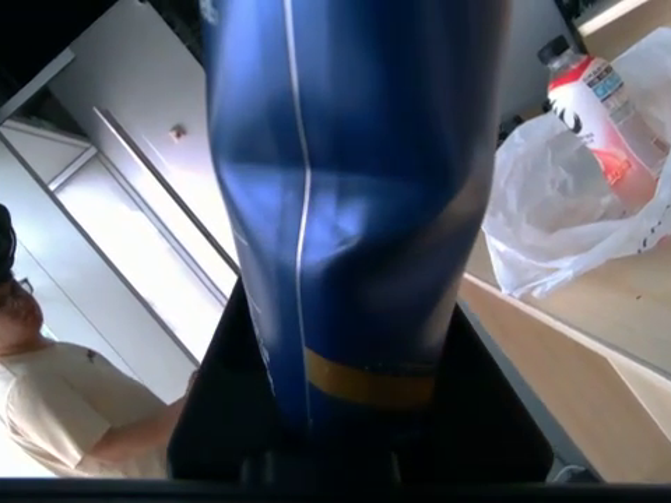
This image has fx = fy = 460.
(1) Does pixel (119, 333) or the bag at (580, 210) sit farther from the camera? Reply in plain English.
Solution: In this photo, of pixel (119, 333) and the bag at (580, 210), the more distant one is pixel (119, 333).
(2) Taking depth into account, what's the distance between the bag at (580, 210) and pixel (612, 263)? Use metres. Reply in plain English.
Solution: The segment joining the bag at (580, 210) and pixel (612, 263) has a length of 0.15 m.
(3) Could you check which is nearer to the camera, pixel (633, 358) or pixel (638, 102)? Reply in plain English.
Solution: Comparing pixel (633, 358) with pixel (638, 102), the nearer to the camera is pixel (633, 358).
(4) How far apart are pixel (638, 102) and pixel (633, 358) in real space, point to point? Use metres. Reply in plain English.
Solution: In the real scene, pixel (638, 102) and pixel (633, 358) are separated by 0.30 m, point to point.
